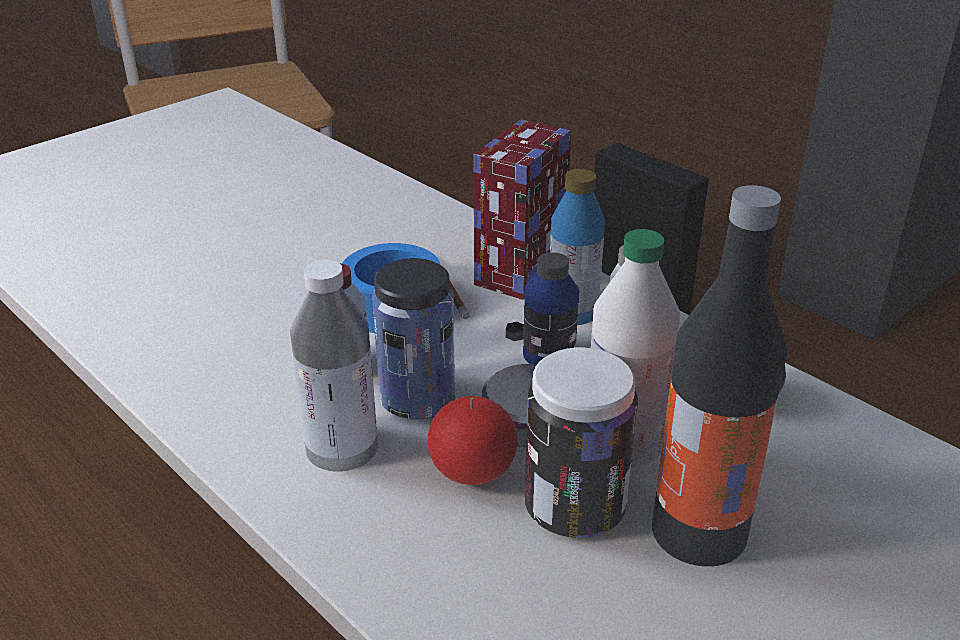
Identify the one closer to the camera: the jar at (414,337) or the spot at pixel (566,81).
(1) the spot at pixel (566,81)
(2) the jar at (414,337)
2
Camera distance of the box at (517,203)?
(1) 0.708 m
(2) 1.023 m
2
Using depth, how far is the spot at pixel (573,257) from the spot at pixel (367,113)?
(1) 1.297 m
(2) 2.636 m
2
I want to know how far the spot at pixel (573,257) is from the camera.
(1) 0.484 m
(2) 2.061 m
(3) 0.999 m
3
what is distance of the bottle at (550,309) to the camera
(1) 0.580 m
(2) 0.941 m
2
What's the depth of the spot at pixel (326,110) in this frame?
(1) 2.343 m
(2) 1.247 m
1
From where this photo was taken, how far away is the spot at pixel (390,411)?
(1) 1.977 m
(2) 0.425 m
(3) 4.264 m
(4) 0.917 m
4
